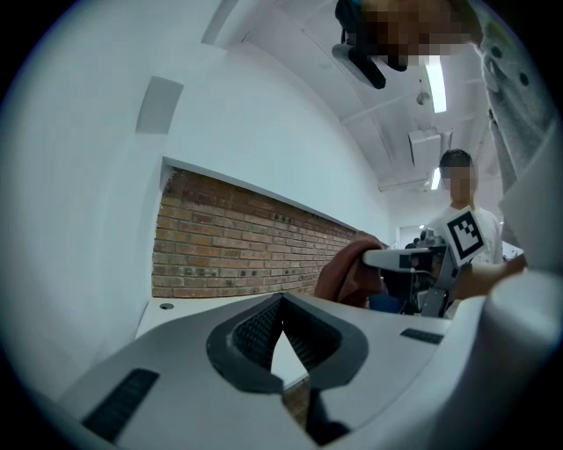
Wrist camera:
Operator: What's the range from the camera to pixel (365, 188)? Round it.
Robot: 86 inches.
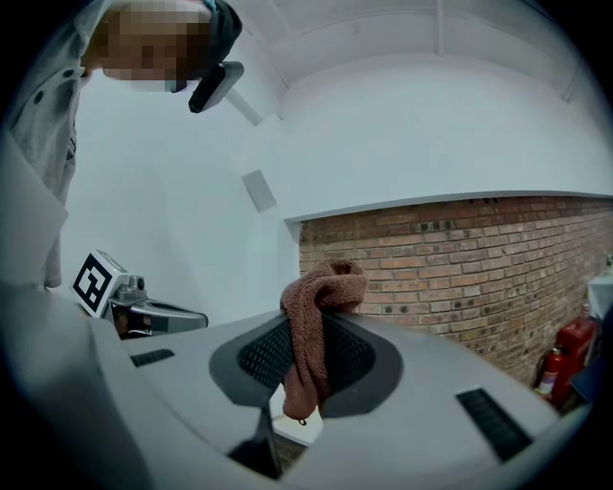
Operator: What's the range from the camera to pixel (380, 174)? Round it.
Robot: 26 inches.
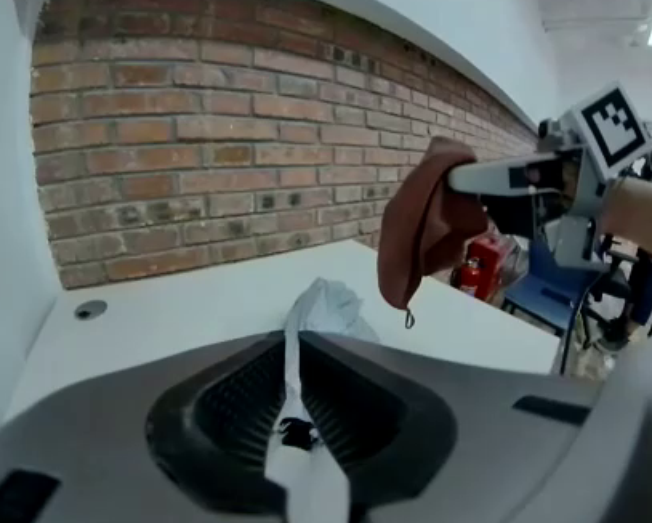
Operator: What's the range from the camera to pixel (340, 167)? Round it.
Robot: 27 inches.
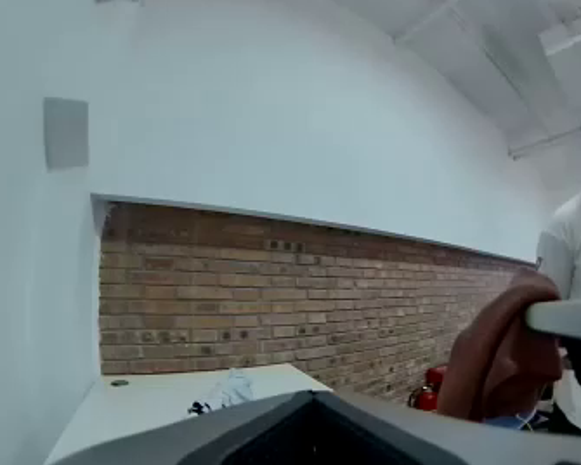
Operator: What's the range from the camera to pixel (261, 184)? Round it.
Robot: 45 inches.
